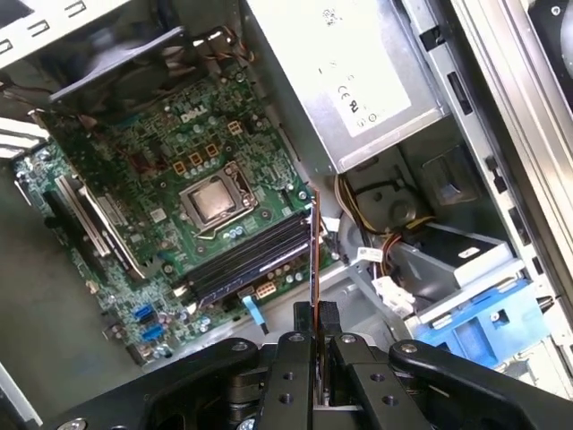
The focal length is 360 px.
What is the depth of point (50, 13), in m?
0.186
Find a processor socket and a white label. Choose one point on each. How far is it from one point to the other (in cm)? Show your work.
Processor socket: pixel (219, 199), depth ~ 35.4 cm
White label: pixel (364, 89), depth ~ 21.6 cm
Gap in the image plane ~ 13.0 cm
Depth gap = 35.4 - 21.6 = 13.8 cm
Distance = sqrt(gap in the image plane**2 + depth gap**2) = sqrt(13.0**2 + 13.8**2) = 19.0 cm
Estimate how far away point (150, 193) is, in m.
0.354
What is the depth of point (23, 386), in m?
0.237
